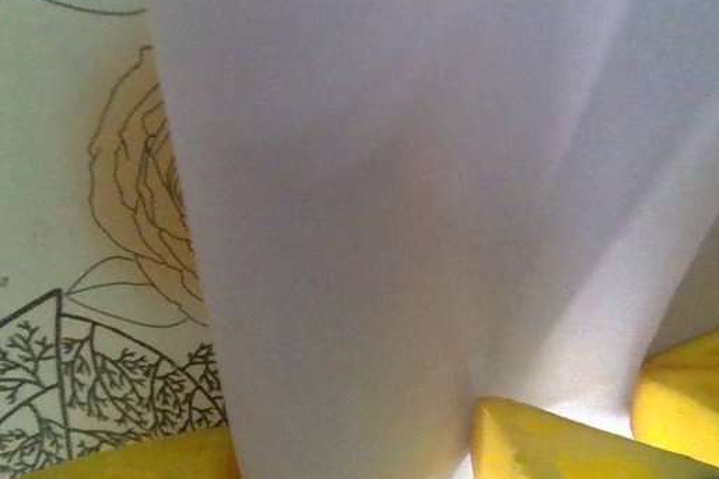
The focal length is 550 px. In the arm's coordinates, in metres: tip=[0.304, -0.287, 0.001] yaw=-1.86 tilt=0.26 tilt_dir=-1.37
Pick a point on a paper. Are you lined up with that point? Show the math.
Paper: pixel (463, 114)
Where the gripper would land: (362, 427)
Error right in the picture: about 0.013 m
Error up in the picture: about 0.053 m
Picture right, in the arm's axes = (cos(yaw), sin(yaw)) = (cos(-1.86), sin(-1.86)) = (-0.285, -0.958)
Picture up, in the arm's axes = (-sin(yaw), cos(yaw)) = (0.958, -0.285)
Move = error right * picture right + error up * picture up = 0.013 * (-0.285, -0.958) + 0.053 * (0.958, -0.285) = (0.047, -0.028) m
New position = tip + move = (0.304, -0.287) + (0.047, -0.028) = (0.351, -0.315) m
Length of the move = sqrt(0.047^2 + (-0.028)^2) = 0.055 m
Lined up (within 0.02 m)? 0.055 >= 0.02, so no
